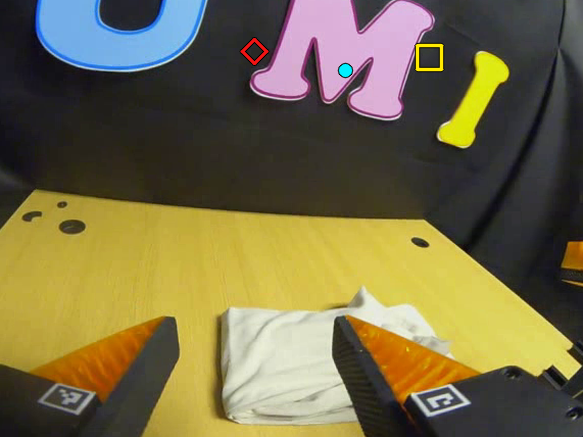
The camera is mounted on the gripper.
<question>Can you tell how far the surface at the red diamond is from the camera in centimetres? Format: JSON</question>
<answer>{"answer_cm": 37.0}</answer>
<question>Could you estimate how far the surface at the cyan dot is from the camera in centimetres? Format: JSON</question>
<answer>{"answer_cm": 40.9}</answer>
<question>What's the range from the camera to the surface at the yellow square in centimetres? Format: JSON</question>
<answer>{"answer_cm": 43.0}</answer>
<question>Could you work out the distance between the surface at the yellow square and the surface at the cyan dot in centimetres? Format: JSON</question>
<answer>{"answer_cm": 15.7}</answer>
